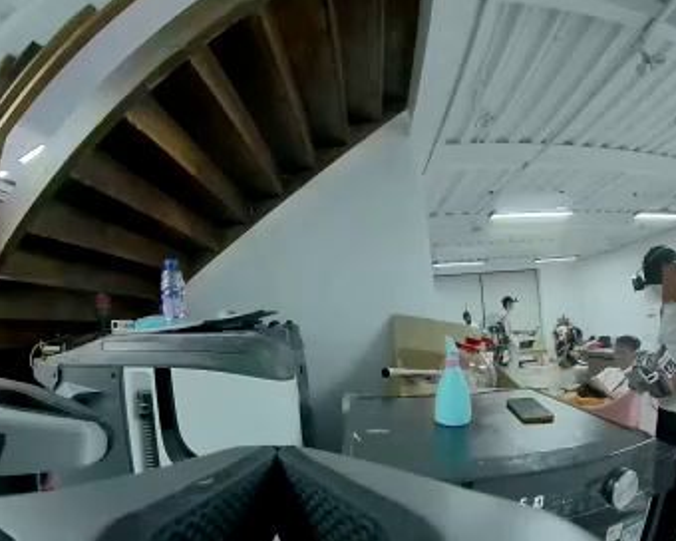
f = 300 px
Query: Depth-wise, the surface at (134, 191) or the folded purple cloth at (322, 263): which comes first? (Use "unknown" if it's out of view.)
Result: unknown
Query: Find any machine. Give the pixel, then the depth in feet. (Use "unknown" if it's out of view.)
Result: (525, 458), 1.4 feet
